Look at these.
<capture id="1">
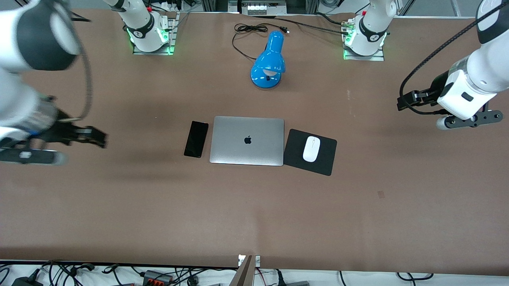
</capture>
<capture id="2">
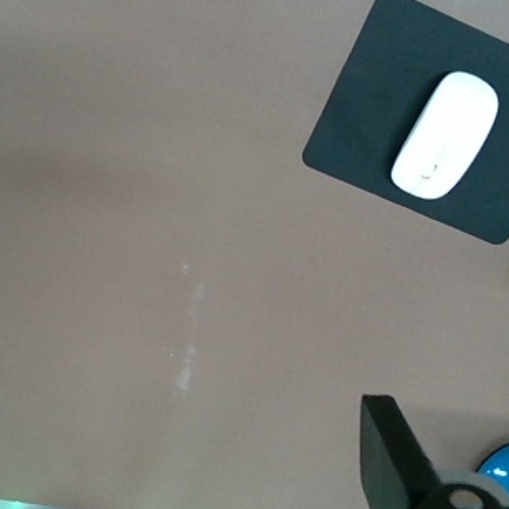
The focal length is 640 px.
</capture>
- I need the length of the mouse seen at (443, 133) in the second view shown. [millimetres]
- 113 mm
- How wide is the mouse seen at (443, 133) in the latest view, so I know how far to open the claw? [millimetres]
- 58 mm
